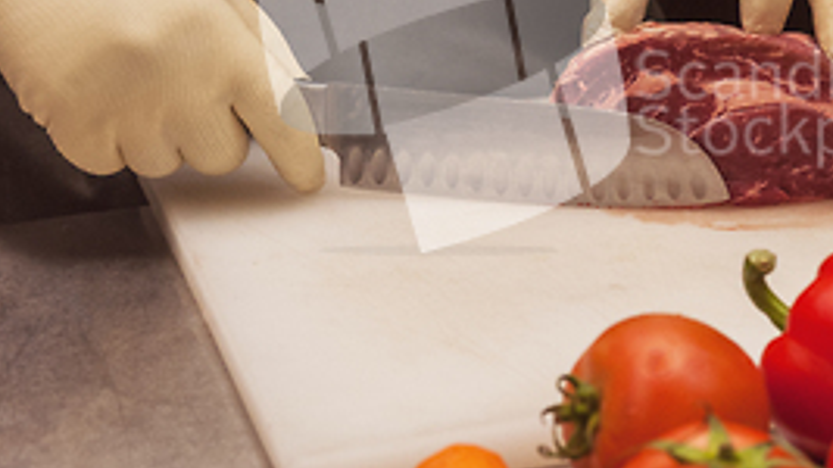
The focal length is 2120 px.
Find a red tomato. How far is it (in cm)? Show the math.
Location: (650, 391)
Endpoints: (556, 432), (747, 354)
Size in pixels = √((747 - 556)² + (432 - 354)²) = 206 px
Actual size ≈ 6.6 cm
Distance = focal length × actual size / size in pixels = 2120 × 6.6 / 206 = 67.9 cm
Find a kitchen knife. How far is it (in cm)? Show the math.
Location: (506, 148)
Endpoints: (313, 123), (722, 176)
Size in pixels = √((722 - 313)² + (176 - 123)²) = 412 px
Actual size ≈ 18.6 cm
Distance = focal length × actual size / size in pixels = 2120 × 18.6 / 412 = 95.7 cm
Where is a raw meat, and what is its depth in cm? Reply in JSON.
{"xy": [753, 107], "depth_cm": 97.0}
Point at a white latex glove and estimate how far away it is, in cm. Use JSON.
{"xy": [113, 29], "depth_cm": 89.6}
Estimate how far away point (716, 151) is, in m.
0.968
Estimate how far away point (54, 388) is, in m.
0.808
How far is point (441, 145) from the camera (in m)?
0.956
